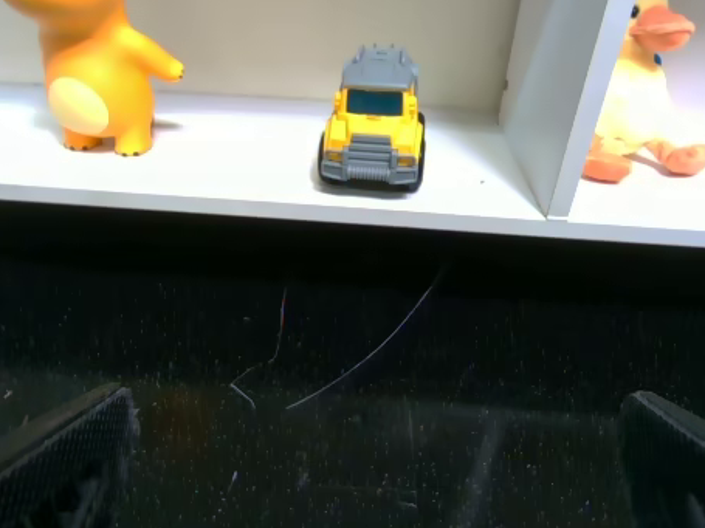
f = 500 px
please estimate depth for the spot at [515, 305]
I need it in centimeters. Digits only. 37.6
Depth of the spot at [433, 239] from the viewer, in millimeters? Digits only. 449
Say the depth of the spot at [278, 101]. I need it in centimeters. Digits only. 44.2
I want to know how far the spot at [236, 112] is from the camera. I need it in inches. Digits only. 16.4
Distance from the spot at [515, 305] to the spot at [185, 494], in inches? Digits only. 10.1
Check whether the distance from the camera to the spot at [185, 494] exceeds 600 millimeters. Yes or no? no
